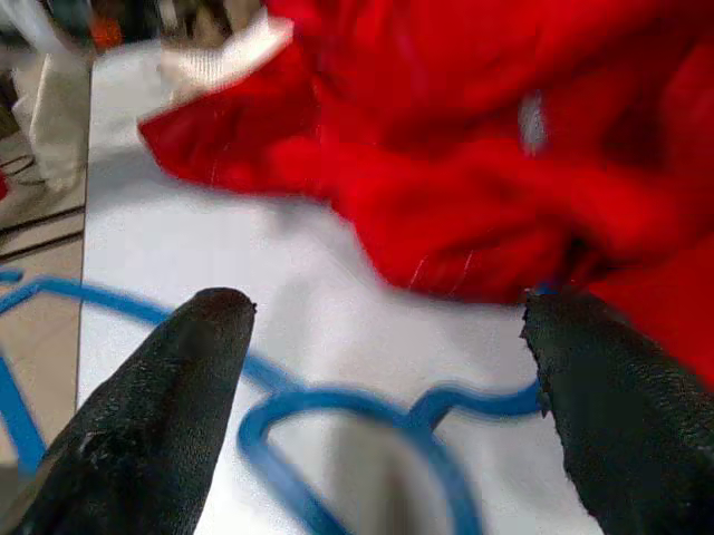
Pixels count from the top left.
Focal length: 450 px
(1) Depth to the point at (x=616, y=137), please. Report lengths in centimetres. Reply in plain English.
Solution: About 13 centimetres from the camera.
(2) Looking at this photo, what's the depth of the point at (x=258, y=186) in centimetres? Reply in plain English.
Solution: Around 21 centimetres.
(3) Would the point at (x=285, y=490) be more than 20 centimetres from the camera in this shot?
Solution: No.
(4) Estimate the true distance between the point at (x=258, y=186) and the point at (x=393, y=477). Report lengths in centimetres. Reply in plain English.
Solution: I get 14 centimetres.
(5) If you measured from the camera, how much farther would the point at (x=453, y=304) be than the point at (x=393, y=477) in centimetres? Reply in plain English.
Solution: Around 4 centimetres deeper.
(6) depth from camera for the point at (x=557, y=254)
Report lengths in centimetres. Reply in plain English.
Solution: 14 centimetres.
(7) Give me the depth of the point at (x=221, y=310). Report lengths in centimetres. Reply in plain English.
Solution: Maybe 9 centimetres.
